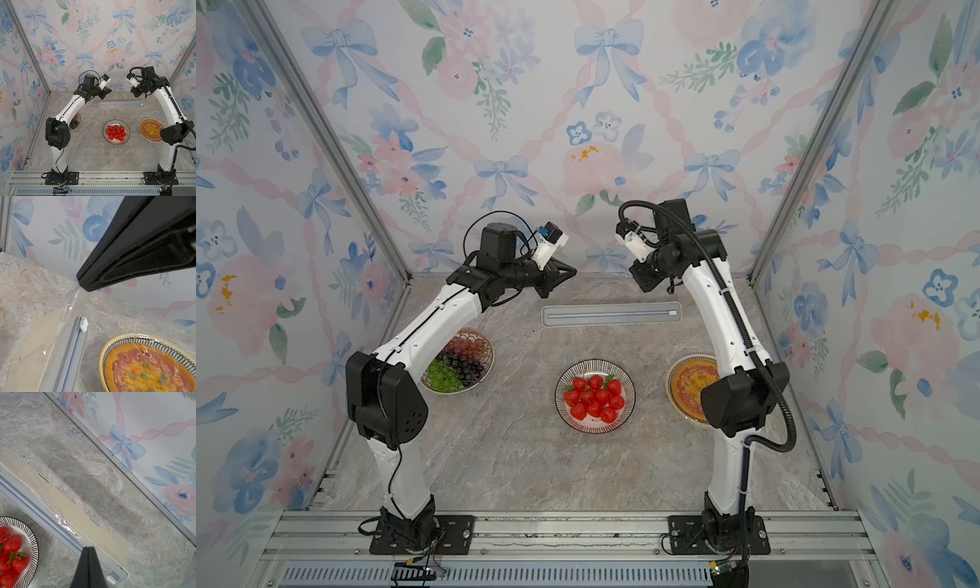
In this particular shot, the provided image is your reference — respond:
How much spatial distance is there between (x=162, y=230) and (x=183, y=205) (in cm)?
1.4

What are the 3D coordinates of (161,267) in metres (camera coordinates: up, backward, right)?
(0.015, -0.205, 0.038)

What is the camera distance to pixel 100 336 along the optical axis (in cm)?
58.4

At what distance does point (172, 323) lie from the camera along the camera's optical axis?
27.56 inches

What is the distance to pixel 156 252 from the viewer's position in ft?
0.670

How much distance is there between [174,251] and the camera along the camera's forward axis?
8.13 inches

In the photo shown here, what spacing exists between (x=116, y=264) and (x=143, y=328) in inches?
18.94

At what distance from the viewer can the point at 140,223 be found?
173 mm

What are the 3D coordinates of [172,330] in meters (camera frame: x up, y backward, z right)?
(-0.082, -0.682, 0.154)

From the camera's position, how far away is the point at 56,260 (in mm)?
752

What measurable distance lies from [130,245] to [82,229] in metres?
0.539

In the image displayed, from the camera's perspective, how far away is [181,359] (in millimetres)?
577

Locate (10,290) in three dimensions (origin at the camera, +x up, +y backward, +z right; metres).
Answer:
(0.012, -0.593, -0.202)

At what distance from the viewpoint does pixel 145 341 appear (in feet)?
1.895

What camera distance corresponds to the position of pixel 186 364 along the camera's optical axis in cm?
57.1

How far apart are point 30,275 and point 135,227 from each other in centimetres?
52.2
